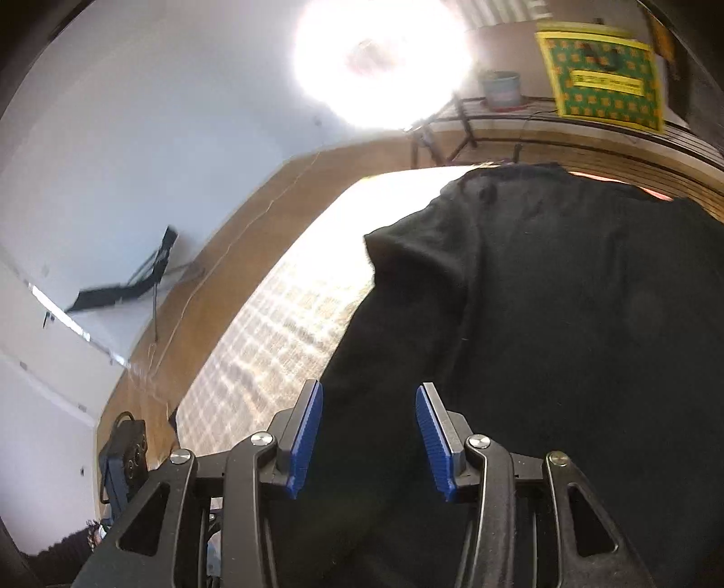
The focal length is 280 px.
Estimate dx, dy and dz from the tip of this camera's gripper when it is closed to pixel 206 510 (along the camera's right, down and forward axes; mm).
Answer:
(-51, 27, -68)

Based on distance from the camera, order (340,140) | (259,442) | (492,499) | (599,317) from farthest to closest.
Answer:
(340,140) → (599,317) → (259,442) → (492,499)

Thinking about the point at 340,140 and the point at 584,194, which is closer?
the point at 584,194

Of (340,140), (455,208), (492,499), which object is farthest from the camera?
(340,140)

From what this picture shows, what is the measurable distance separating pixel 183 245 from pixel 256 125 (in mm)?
1270

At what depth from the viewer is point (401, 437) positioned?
0.209 m

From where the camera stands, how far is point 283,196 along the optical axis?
70.03 inches

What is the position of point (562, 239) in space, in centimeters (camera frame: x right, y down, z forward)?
(19.2, -7.0, 21.5)

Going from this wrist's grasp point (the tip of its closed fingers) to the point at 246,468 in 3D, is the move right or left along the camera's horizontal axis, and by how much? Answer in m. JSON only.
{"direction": "left", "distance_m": 0.034}

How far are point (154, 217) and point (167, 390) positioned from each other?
4.688ft

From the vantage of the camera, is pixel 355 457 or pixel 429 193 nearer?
pixel 355 457

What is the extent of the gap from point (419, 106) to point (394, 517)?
0.639 metres

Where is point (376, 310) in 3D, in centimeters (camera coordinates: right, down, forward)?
(1.2, -0.1, 29.3)

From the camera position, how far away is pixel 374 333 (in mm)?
281

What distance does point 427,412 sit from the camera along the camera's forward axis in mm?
96

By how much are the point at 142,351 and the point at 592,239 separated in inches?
93.65

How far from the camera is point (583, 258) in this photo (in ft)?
0.636

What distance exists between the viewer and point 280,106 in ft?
6.299

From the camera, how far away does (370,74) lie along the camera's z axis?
391 millimetres

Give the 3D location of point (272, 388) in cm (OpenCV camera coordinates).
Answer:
(-11.8, 9.8, 33.5)

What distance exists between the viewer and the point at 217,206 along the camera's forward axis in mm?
2048

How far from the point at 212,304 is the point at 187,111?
5.761ft

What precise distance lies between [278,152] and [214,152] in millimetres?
629

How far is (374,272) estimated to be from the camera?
31.4 cm

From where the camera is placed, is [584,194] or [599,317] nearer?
[599,317]

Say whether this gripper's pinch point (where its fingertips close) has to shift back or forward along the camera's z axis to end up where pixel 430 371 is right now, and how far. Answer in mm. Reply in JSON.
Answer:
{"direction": "forward", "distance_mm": 104}

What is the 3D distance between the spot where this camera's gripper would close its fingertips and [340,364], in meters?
0.155
